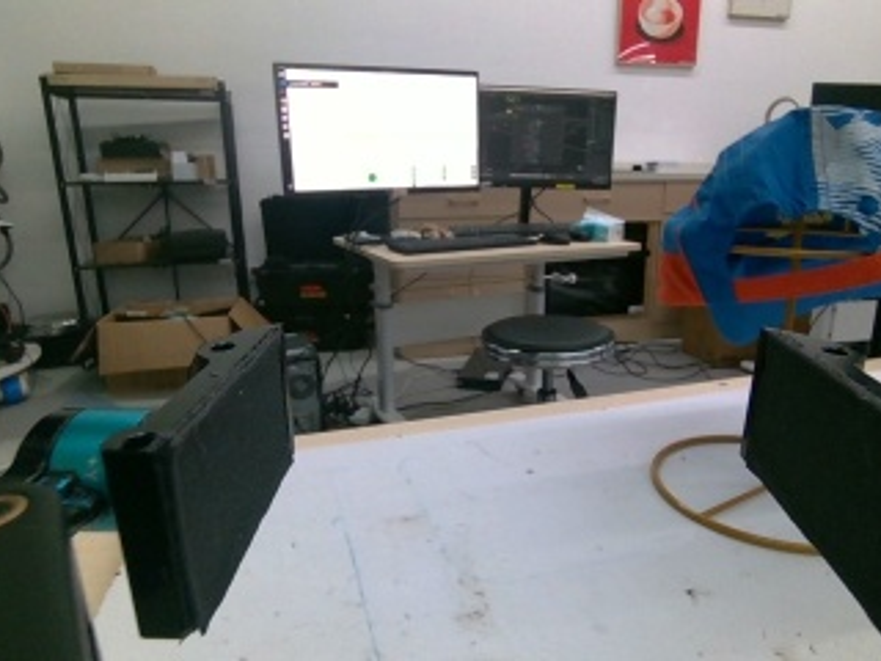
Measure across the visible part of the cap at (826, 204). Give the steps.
True span: about 11.8 cm
Endpoints: (797, 108), (856, 298)
Span in pixels = sqrt((856 - 797)^2 + (298 - 108)^2) = 199 px
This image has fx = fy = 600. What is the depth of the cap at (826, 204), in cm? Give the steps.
Distance from the camera = focal length * true span / span in pixels = 600 * 11.8 / 199 = 35.6 cm
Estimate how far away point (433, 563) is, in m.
0.346
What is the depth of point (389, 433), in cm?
51.9
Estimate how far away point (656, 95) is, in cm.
333.5
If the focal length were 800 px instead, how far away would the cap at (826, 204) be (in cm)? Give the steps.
Distance from the camera = focal length * true span / span in pixels = 800 * 11.8 / 199 = 47.4 cm
